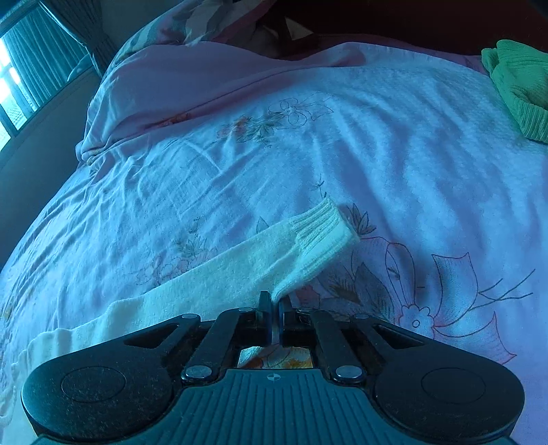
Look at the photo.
estimated depth of the pink quilt near (192, 81) ... 17.2in
real distance pixel (227, 295) to the pink quilt near (192, 81) ... 18.2in
nearer the camera, pixel (227, 295) or pixel (156, 118) ... Pixel (227, 295)
pixel (212, 74) camera depth ... 17.2in
closer one (pixel (222, 53), pixel (292, 181)) ... Pixel (292, 181)
camera-nearest of pixel (254, 103) and pixel (455, 267) ... Pixel (455, 267)
distance pixel (212, 74) to pixel (292, 181) ... 14.7in
